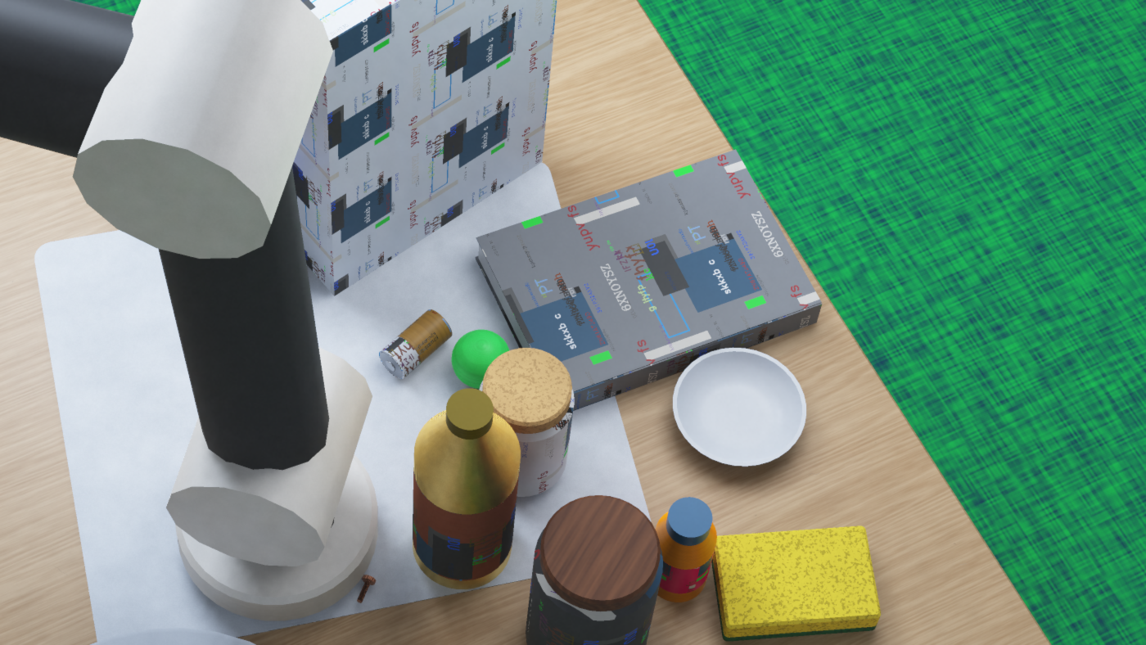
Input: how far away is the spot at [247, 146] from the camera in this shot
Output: About 1.3m from the camera.
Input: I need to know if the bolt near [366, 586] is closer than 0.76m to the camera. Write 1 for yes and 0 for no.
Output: 0
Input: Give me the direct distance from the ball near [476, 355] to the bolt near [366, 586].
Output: That's roughly 0.2m.
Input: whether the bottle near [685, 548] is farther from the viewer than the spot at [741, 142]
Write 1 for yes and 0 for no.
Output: 0
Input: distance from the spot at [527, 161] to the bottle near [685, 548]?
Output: It comes to 0.4m.
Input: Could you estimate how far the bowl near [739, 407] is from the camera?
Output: Roughly 1.8m from the viewpoint.
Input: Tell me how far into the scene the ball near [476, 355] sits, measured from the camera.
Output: It's 1.8m away.
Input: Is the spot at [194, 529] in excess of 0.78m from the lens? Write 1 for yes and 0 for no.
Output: 1
